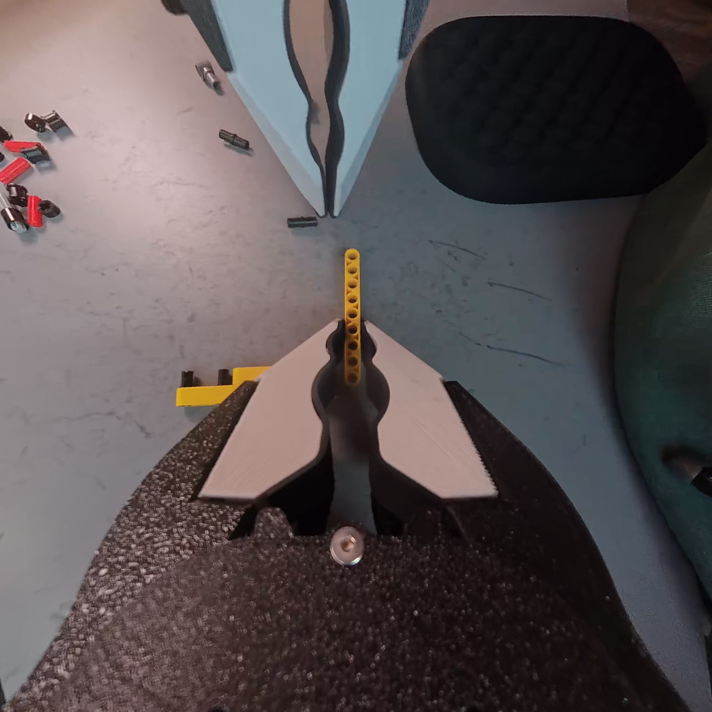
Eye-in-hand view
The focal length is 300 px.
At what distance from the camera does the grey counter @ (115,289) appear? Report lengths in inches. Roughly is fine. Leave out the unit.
6
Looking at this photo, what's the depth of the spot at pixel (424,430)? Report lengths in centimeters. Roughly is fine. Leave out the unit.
8
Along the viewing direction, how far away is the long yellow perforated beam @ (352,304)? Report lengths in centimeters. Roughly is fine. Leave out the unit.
15
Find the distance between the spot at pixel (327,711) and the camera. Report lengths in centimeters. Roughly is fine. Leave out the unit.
4
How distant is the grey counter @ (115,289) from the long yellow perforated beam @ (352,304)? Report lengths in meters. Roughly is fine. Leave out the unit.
0.12
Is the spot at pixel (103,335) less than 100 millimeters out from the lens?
No
